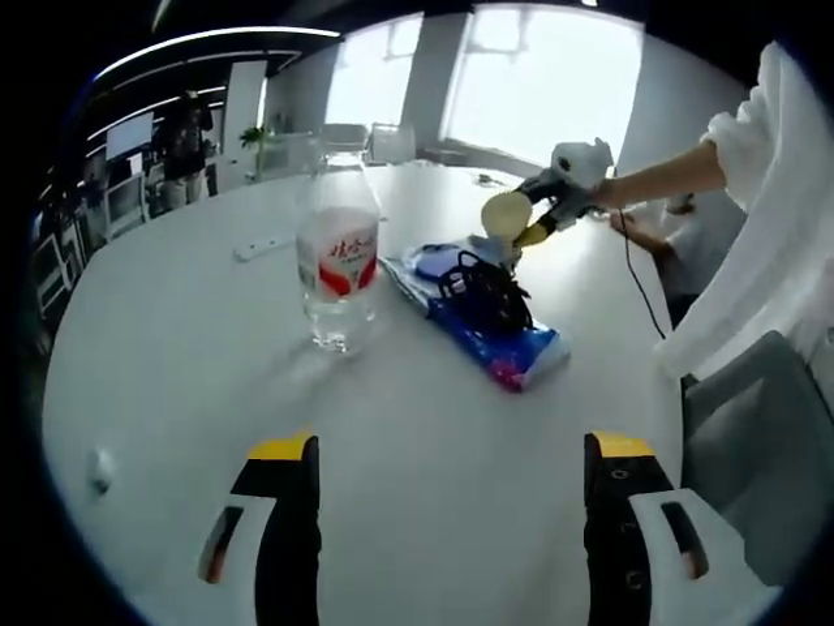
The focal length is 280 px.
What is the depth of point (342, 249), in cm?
15.8
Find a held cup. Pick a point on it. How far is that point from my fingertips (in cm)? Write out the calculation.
Where the fingertips would meet: at (438, 428), depth: about 12.4 cm
Held cup: at (506, 211), depth: about 33.3 cm
Ahead = object depth - fingertip depth = 33.3 - 12.4 = 20.9 cm
Right of the fingertips: about 8.4 cm
Down from the fingertips: about -19.2 cm
Total distance = sqrt(ahead^2 + right^2 + down^2) = sqrt(20.9^2 + 8.4^2 + (-19.2)^2) = 29.6 cm
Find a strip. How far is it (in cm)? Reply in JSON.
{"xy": [261, 244], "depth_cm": 35.1}
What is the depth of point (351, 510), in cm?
12.8
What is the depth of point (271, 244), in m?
0.354
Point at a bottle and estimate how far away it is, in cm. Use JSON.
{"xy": [339, 261], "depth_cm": 16.2}
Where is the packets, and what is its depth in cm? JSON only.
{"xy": [515, 350], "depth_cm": 24.4}
